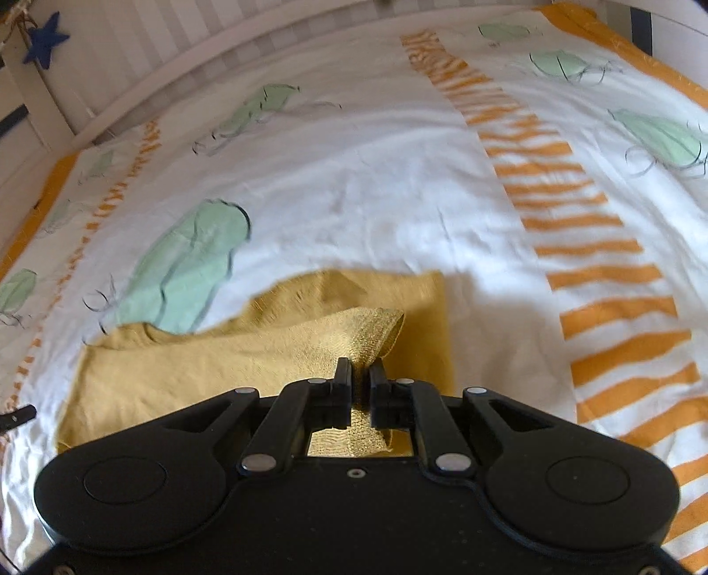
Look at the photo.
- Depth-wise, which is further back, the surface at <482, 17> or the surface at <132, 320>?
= surface at <482, 17>
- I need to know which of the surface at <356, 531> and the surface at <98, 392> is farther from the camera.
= surface at <98, 392>
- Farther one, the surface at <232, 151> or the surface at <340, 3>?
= surface at <340, 3>
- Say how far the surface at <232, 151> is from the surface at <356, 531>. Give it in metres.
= 0.577
